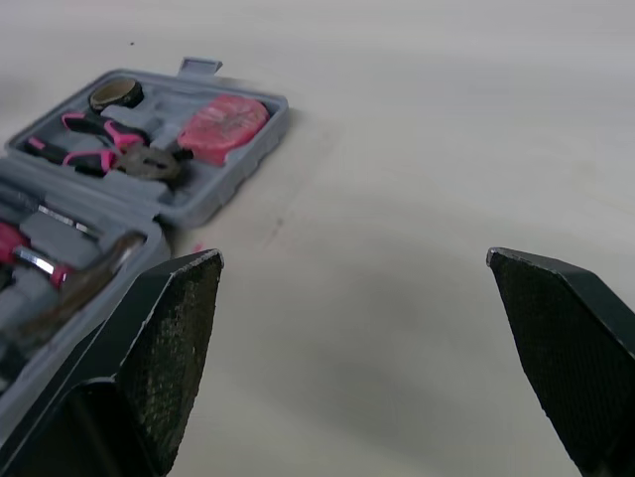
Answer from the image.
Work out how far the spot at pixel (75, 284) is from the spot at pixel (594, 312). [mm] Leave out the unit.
214
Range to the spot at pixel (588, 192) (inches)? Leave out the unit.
7.7
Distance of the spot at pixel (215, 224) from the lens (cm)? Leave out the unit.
22.4
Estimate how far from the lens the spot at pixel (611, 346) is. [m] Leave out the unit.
0.059
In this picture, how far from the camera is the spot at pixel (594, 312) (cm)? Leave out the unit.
6.4
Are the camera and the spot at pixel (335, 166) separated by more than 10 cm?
Yes.
